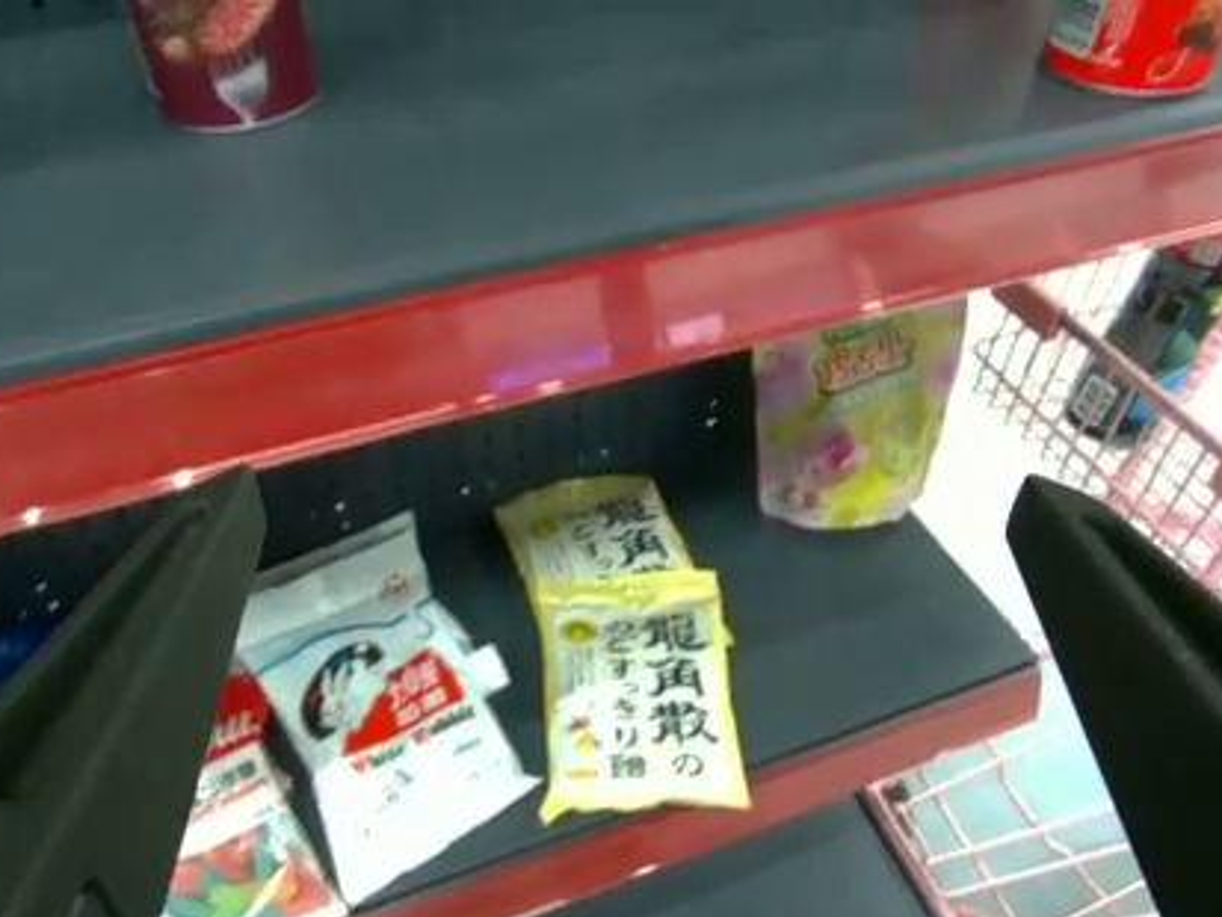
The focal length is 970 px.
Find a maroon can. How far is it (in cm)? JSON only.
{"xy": [226, 45], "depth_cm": 35.6}
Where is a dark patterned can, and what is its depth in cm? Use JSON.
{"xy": [1134, 45], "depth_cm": 37.5}
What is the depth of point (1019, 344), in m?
0.752
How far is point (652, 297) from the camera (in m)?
0.318
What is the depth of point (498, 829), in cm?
60.6
